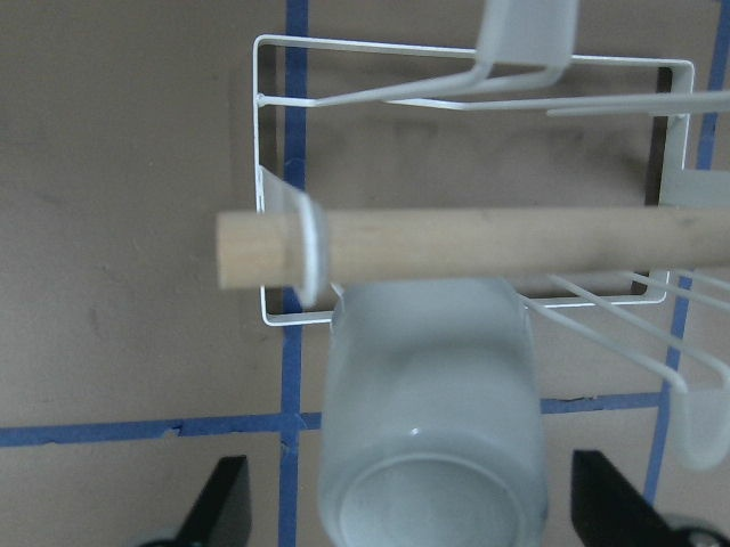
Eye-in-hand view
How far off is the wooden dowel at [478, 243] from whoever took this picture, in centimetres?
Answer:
The wooden dowel at [478, 243] has a depth from the camera of 9.5 centimetres.
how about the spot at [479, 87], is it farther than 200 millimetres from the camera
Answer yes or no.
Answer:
yes
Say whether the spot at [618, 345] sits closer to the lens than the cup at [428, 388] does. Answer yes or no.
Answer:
no
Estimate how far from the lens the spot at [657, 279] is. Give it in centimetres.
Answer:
The distance from the camera to the spot at [657, 279] is 31.2 centimetres.
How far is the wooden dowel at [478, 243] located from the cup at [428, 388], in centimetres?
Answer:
The Euclidean distance from the wooden dowel at [478, 243] to the cup at [428, 388] measures 4.9 centimetres.
